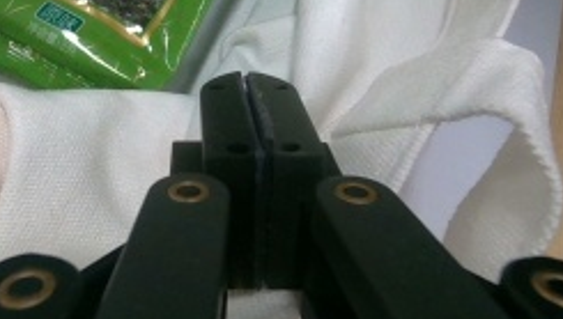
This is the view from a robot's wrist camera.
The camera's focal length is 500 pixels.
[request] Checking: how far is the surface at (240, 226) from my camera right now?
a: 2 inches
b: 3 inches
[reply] b
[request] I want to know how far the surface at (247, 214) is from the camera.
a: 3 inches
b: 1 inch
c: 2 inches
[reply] a
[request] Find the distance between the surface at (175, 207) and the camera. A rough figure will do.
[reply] 3 inches
